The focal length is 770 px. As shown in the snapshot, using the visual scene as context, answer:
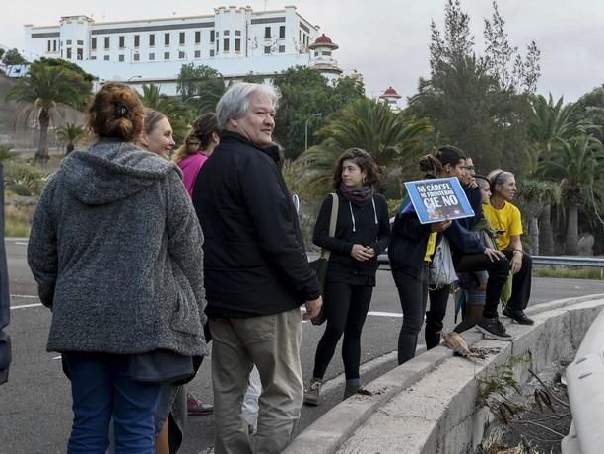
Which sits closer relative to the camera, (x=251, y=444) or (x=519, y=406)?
(x=251, y=444)

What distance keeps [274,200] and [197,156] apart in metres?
1.43

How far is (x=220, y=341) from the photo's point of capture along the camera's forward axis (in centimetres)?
390

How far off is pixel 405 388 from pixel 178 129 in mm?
32893

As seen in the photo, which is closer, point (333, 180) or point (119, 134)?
point (119, 134)

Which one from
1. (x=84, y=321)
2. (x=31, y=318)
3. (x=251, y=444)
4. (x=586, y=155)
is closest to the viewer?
(x=84, y=321)

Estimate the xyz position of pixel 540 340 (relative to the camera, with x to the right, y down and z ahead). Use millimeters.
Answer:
(2145, 1024, 6992)

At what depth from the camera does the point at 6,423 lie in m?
5.03

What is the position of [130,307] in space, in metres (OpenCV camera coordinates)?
(-0.65, 0.31, 2.95)

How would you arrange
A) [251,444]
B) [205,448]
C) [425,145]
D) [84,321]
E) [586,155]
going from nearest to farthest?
1. [84,321]
2. [251,444]
3. [205,448]
4. [425,145]
5. [586,155]

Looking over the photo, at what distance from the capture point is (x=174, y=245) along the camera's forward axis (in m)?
3.11

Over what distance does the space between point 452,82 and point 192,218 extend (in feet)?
112

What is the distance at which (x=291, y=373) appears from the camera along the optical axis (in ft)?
12.5

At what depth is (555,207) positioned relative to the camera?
146 ft

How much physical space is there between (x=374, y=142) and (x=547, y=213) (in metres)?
14.9

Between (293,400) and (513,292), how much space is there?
12.6ft

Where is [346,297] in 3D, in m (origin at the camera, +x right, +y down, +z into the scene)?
(0.31, 0.49, 5.41)

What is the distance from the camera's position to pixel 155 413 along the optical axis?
10.4 feet

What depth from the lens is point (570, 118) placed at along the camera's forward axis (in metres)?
52.6

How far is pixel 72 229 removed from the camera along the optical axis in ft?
9.90

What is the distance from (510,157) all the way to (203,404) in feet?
104

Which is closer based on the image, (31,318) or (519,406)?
(519,406)

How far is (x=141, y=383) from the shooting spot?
9.88ft
